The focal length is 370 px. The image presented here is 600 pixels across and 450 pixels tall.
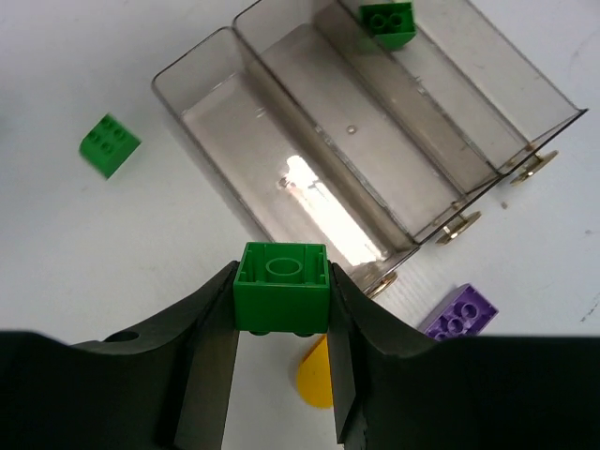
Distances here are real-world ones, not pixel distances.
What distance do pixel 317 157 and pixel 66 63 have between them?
0.862 feet

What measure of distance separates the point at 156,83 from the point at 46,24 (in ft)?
0.60

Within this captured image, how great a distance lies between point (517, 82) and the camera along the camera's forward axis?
294 millimetres

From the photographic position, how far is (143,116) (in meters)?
0.34

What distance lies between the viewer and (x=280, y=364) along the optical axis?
0.30m

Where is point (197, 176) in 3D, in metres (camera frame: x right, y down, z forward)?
(-0.093, -0.049, 0.331)

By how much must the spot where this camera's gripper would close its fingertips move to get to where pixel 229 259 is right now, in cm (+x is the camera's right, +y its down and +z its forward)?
(-5.5, 0.8, 17.0)

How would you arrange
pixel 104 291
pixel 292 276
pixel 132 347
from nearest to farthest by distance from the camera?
pixel 132 347 < pixel 292 276 < pixel 104 291

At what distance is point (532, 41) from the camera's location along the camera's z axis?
1.109ft

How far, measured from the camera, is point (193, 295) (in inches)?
4.12

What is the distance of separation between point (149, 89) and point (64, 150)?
0.320 feet

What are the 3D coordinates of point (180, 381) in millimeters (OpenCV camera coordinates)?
(-23, 28, 69)

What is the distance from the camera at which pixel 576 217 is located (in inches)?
12.36

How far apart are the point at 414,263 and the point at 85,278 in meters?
0.29

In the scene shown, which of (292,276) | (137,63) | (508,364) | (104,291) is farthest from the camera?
(137,63)

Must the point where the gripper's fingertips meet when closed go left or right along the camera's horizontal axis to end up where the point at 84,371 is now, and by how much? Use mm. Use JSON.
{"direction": "left", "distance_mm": 20}

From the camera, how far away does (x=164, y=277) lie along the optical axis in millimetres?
319

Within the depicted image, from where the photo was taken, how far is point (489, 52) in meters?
0.30

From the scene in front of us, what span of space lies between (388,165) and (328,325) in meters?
0.23

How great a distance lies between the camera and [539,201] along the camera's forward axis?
1.041 ft

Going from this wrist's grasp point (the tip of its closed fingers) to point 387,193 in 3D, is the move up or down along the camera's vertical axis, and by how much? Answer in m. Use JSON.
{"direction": "up", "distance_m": 0.049}

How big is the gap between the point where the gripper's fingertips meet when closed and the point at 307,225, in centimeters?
17.4

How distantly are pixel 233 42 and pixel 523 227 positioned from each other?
0.29 metres

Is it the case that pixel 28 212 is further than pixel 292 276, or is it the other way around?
pixel 28 212

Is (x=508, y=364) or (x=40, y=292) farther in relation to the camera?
(x=40, y=292)

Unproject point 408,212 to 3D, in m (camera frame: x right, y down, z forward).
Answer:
(0.094, -0.016, 0.319)

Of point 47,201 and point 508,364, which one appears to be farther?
point 47,201
